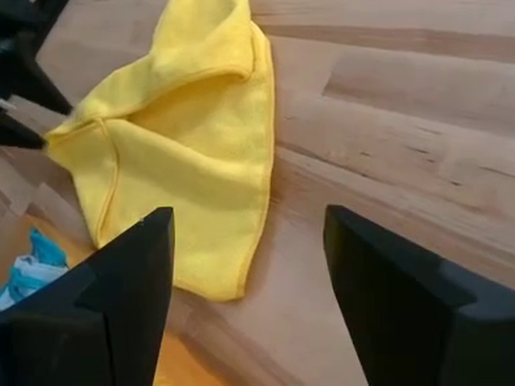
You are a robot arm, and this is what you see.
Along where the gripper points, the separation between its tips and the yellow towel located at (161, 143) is 243 millimetres.
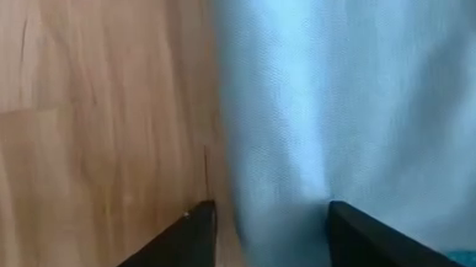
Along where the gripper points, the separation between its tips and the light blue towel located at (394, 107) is 12 millimetres.
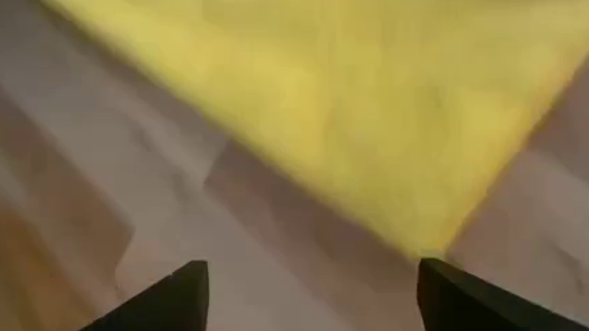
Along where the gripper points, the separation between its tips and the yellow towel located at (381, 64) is 76 millimetres.
